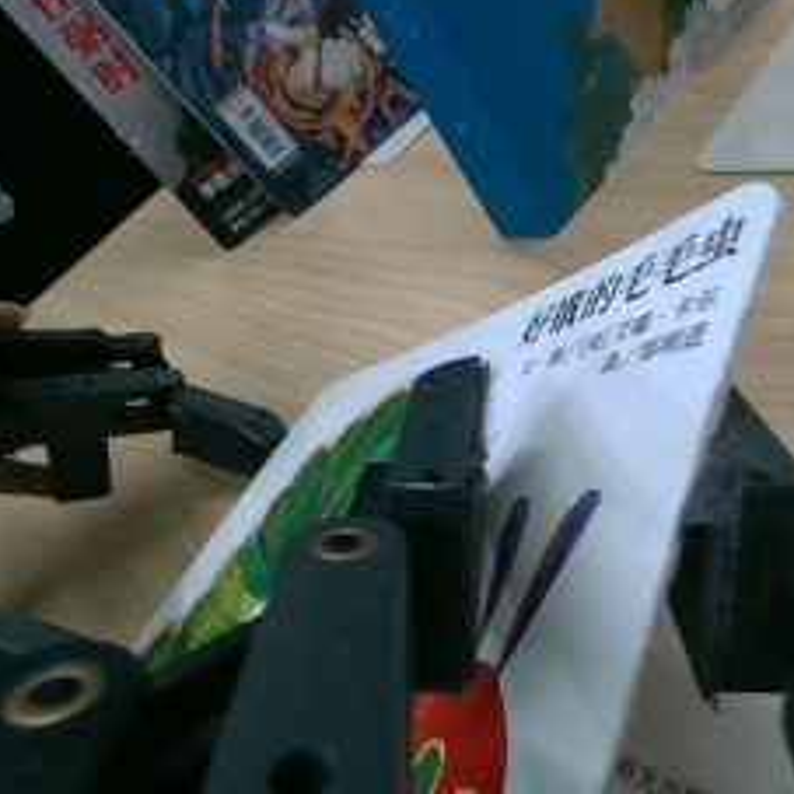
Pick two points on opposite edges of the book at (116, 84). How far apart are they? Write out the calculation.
Physical size ≈ 3.1 cm
Edge pixels: (96, 103), (143, 60)
Size in pixels = sqrt((143 - 96)^2 + (103 - 60)^2) = 64 px
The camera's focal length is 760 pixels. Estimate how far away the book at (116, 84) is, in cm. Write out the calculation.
Distance = focal length * physical size / size in pixels = 760 * 3.1 / 64 = 36.8 cm
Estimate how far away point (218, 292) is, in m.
0.383
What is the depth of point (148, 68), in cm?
37.2
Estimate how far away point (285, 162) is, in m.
0.393
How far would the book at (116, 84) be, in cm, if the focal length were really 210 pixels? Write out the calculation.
Distance = focal length * physical size / size in pixels = 210 * 3.1 / 64 = 10.2 cm
